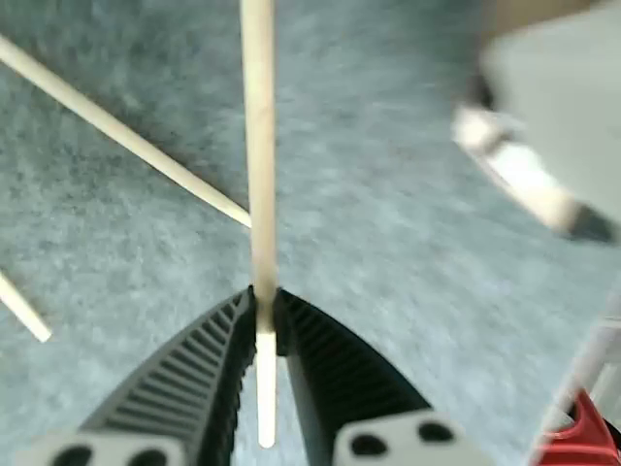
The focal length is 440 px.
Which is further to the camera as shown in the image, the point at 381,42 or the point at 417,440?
the point at 381,42

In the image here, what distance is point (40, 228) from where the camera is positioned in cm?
16.4

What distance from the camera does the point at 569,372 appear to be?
217 mm

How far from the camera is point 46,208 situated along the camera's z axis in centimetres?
16.2

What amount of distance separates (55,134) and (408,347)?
16.7cm

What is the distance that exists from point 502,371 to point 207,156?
0.169 metres

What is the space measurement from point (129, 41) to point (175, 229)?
0.067 m

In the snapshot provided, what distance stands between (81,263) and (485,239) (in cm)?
16.6

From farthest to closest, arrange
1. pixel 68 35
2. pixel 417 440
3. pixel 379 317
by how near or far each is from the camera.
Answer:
pixel 379 317 → pixel 68 35 → pixel 417 440

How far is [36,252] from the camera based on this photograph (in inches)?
6.54

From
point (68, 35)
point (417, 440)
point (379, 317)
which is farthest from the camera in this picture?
point (379, 317)

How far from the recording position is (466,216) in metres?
0.186

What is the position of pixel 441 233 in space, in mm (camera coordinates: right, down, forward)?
(56, 0, 186)

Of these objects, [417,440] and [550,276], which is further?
[550,276]

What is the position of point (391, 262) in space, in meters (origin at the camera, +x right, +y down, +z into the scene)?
(0.035, 0.012, 0.187)

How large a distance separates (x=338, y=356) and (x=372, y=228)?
8.9 centimetres

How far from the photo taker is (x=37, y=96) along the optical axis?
15.1cm

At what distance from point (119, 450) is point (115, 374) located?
0.129 m

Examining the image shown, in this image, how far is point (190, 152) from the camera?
162 mm

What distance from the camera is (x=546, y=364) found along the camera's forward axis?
0.215m

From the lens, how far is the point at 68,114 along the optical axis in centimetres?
15.4

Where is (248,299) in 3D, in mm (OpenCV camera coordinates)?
(-17, 18, 122)

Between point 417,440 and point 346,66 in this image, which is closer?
point 417,440
